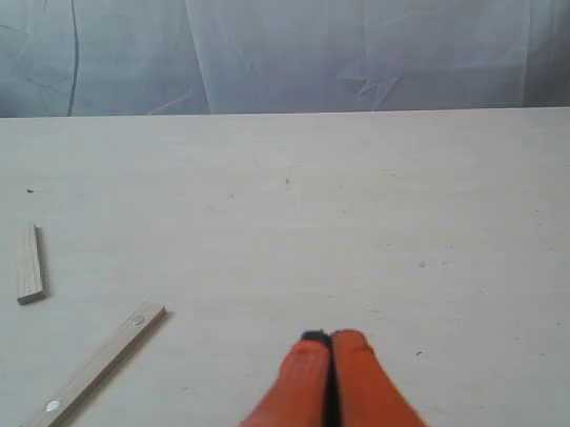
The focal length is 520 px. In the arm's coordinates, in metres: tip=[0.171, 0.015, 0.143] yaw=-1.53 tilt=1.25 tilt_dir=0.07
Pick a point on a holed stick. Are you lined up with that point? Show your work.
Holed stick: at (93, 370)
Where the gripper would land if it went straight down: below the picture
Error right in the picture ≈ -0.165 m
Error up in the picture ≈ 0.133 m
Picture right, in the arm's axes = (cos(yaw), sin(yaw)) = (cos(-1.53), sin(-1.53)) = (0.041, -0.999)
Picture up, in the arm's axes = (-sin(yaw), cos(yaw)) = (0.999, 0.041)
Move = error right * picture right + error up * picture up = -0.165 * (0.041, -0.999) + 0.133 * (0.999, 0.041) = (0.126, 0.170) m
Target = tip + move = (0.171, 0.015) + (0.126, 0.170) = (0.297, 0.185) m
Length of the move = sqrt(0.126^2 + 0.170^2) = 0.212 m
Lined up (within 0.02 m)? 0.212 >= 0.02, so no
